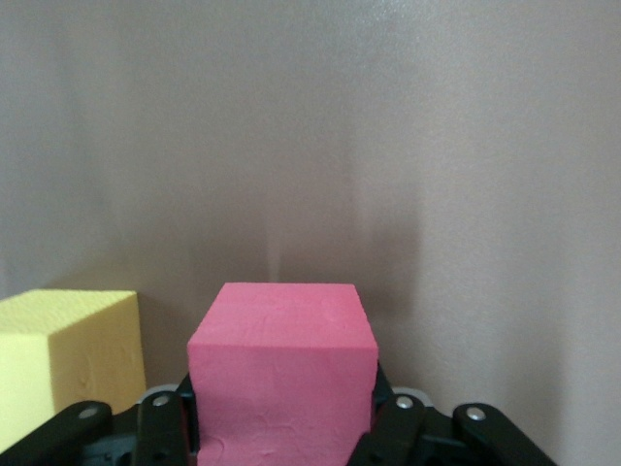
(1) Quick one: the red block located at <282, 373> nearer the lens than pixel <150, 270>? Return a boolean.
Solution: true
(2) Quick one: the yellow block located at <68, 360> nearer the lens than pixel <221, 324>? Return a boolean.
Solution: false
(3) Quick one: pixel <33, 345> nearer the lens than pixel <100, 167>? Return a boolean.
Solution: true
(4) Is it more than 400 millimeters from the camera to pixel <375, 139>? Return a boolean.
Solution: false
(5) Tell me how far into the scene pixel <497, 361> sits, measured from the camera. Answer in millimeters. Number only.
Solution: 182
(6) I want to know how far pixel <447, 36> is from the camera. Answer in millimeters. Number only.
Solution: 164
